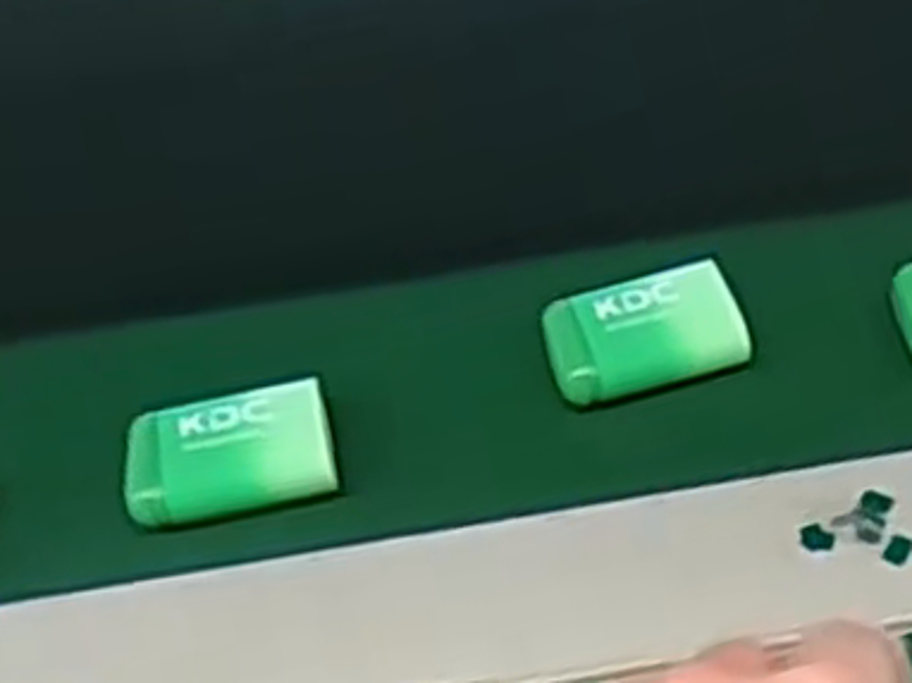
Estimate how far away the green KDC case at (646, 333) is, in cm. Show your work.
Edge pixels: (548, 361), (741, 308)
Physical size ≈ 5.4 cm
Size in the image = √((741 − 548)² + (361 − 308)²) = 200 px
Focal length ≈ 1600 px
Depth = focal length × physical size / size in the image = 1600 × 5.4 / 200 = 43.2 cm
